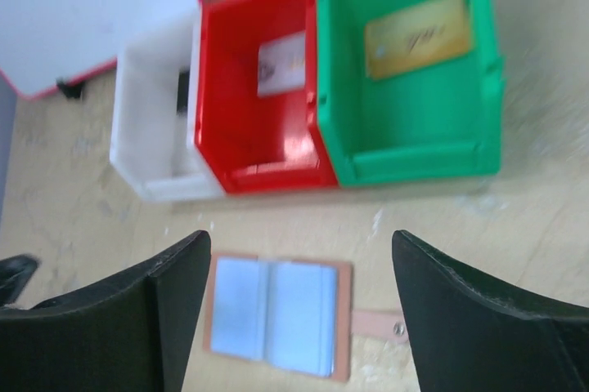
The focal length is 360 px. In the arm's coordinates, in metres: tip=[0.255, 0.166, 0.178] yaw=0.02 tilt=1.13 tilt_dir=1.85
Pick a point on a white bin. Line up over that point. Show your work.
White bin: pixel (159, 162)
Where the gripper would land: (399, 249)
Gap right in the picture ≈ -0.270 m
Gap up in the picture ≈ 0.103 m
Picture right, in the arm's axes = (cos(yaw), sin(yaw)) = (cos(0.02), sin(0.02)) = (1.000, 0.020)
Picture up, in the arm's axes = (-sin(yaw), cos(yaw)) = (-0.020, 1.000)
Move = gap right × picture right + gap up × picture up = -0.270 × (1.000, 0.020) + 0.103 × (-0.020, 1.000) = (-0.272, 0.098) m
Goal = tip + move = (0.255, 0.166) + (-0.272, 0.098) = (-0.017, 0.264) m
Distance to move = √((-0.272)² + 0.098²) = 0.289 m
Already lined up (within 0.02 m)? 0.289 ≥ 0.02, so no
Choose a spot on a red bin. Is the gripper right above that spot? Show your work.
Red bin: pixel (258, 138)
Where the gripper would land: (399, 249)
Gap right in the picture ≈ -0.142 m
Gap up in the picture ≈ 0.118 m
Picture right, in the arm's axes = (cos(yaw), sin(yaw)) = (cos(0.02), sin(0.02)) = (1.000, 0.020)
Picture up, in the arm's axes = (-sin(yaw), cos(yaw)) = (-0.020, 1.000)
Move = gap right × picture right + gap up × picture up = -0.142 × (1.000, 0.020) + 0.118 × (-0.020, 1.000) = (-0.144, 0.115) m
Goal = tip + move = (0.255, 0.166) + (-0.144, 0.115) = (0.111, 0.281) m
Distance to move = √((-0.144)² + 0.115²) = 0.184 m
Lined up (within 0.02 m)? 0.184 ≥ 0.02, so no
